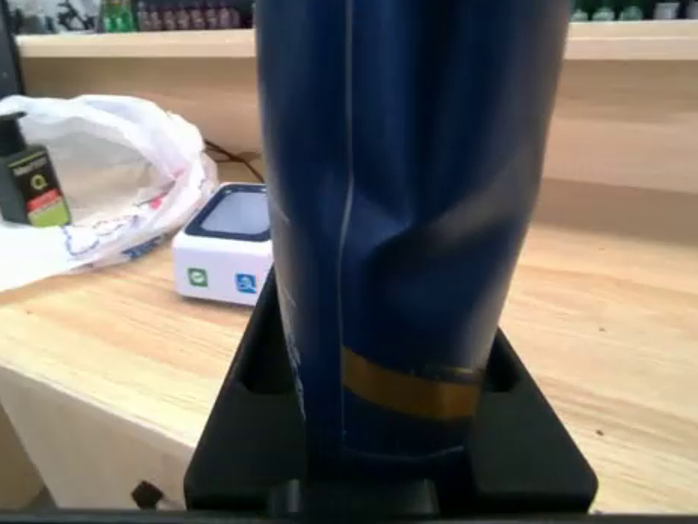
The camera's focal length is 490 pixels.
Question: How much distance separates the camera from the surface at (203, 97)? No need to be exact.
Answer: roughly 78 cm

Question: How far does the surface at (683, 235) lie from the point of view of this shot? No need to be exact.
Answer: roughly 48 cm

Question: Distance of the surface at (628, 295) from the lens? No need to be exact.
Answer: roughly 41 cm

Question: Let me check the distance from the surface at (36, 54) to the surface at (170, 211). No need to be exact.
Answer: roughly 50 cm

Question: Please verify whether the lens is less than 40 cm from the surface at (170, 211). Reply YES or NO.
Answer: NO

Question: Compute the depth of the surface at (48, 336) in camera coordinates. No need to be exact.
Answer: roughly 40 cm

